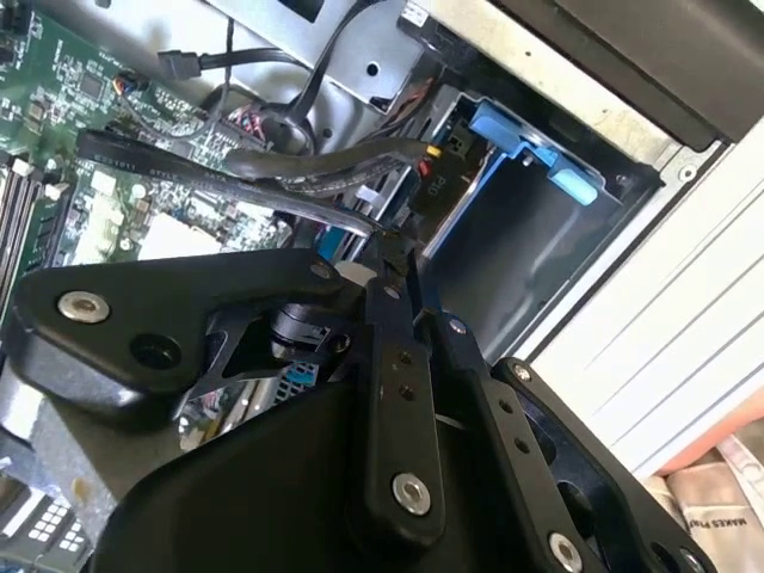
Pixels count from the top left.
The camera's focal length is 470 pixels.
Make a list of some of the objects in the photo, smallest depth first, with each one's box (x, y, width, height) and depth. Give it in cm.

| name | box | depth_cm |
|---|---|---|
| black cable | [78, 130, 305, 106] | 13.4 |
| black cable | [224, 138, 207, 42] | 14.6 |
| black cable | [279, 158, 127, 40] | 15.7 |
| black cable | [286, 0, 100, 125] | 20.4 |
| black cable | [198, 48, 112, 22] | 25.0 |
| black cable | [119, 18, 115, 123] | 27.6 |
| green circuit board | [0, 0, 288, 310] | 29.5 |
| beige printed fabric | [645, 420, 119, 153] | 54.4 |

